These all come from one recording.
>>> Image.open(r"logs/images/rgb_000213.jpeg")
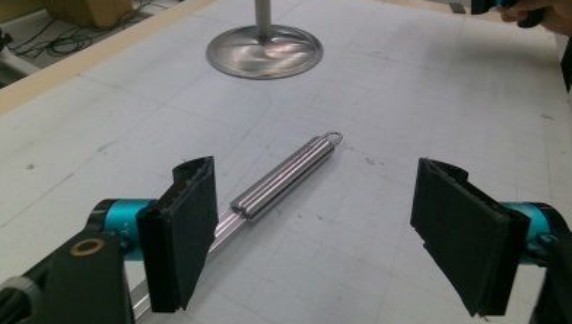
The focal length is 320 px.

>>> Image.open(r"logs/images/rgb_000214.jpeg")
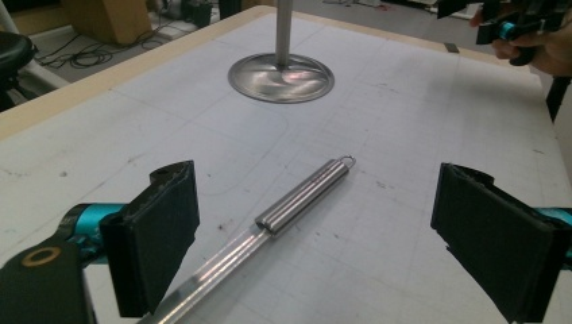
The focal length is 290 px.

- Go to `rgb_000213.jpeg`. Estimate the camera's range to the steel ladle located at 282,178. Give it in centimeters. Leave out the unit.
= 23.8
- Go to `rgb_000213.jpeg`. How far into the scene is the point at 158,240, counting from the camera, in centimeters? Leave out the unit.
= 7.3
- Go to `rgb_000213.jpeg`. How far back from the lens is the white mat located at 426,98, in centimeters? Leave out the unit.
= 33.6
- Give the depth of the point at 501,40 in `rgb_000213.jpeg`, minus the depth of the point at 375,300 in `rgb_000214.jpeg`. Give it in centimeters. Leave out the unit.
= 24.9
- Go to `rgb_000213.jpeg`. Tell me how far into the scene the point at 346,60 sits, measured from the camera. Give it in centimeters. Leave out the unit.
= 39.2
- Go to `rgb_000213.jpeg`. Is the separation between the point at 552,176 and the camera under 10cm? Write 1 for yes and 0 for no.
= 0
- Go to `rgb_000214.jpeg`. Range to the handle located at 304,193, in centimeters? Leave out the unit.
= 23.9
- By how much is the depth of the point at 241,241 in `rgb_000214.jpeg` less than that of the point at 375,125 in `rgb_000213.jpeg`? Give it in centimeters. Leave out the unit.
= 8.6
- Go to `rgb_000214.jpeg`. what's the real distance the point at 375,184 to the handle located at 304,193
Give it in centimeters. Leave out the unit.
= 7.5
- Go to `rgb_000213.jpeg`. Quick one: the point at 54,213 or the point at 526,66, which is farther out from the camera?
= point at 526,66
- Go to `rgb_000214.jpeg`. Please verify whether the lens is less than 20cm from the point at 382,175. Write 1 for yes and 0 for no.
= 0
